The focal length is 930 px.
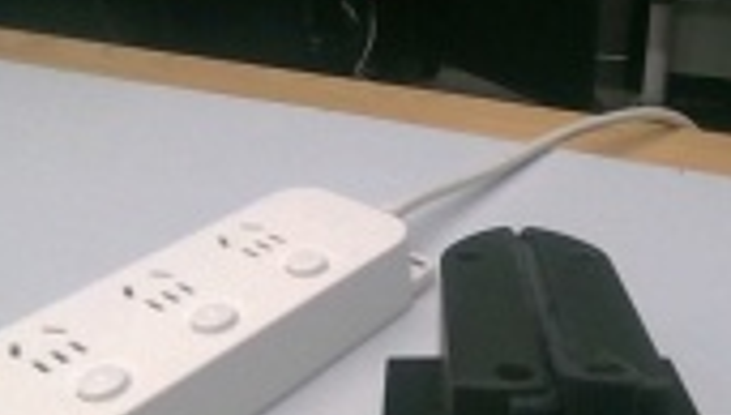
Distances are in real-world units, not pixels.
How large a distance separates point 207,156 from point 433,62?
2.030 metres

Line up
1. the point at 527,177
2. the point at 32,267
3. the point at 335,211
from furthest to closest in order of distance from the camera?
the point at 527,177
the point at 32,267
the point at 335,211

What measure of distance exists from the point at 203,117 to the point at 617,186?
0.241 meters

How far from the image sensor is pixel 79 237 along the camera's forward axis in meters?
0.421

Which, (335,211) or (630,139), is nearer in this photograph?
(335,211)

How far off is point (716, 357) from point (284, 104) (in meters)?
0.315

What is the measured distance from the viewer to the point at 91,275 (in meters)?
0.391

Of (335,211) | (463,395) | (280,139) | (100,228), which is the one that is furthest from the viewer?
(280,139)

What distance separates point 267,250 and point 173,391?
0.079m

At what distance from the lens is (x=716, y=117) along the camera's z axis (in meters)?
2.137

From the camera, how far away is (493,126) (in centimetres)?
55.5

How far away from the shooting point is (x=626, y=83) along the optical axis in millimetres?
2197

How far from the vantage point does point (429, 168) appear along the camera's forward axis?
471 mm

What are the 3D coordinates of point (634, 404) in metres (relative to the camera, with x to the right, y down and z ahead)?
(0.022, 0.016, 0.074)

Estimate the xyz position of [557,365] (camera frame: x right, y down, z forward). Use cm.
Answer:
(1.6, 1.3, 7.6)

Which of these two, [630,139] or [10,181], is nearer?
[10,181]

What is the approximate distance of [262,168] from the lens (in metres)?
0.478

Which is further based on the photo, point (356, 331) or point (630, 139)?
point (630, 139)

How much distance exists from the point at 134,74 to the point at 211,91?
7.2 cm

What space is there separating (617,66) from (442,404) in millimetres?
2225

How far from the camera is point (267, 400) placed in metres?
0.311

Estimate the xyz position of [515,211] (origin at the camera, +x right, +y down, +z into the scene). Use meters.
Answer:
(0.070, 0.002, 0.428)

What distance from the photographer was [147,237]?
41.9 cm
